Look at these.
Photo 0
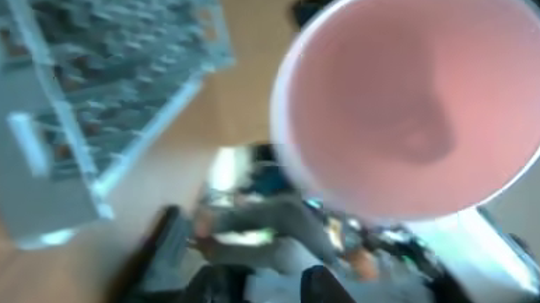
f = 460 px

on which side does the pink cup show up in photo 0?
right
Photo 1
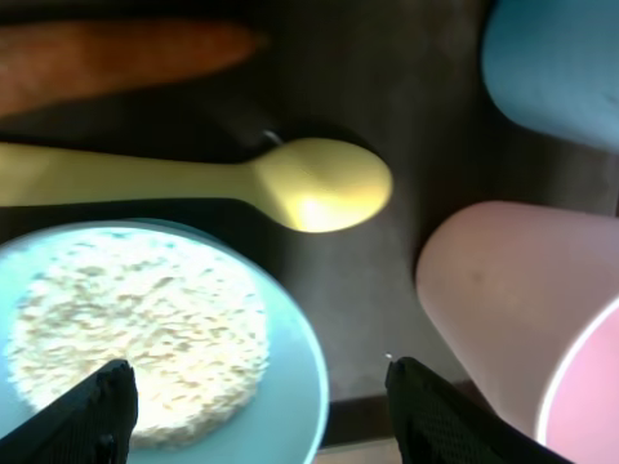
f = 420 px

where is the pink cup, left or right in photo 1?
right
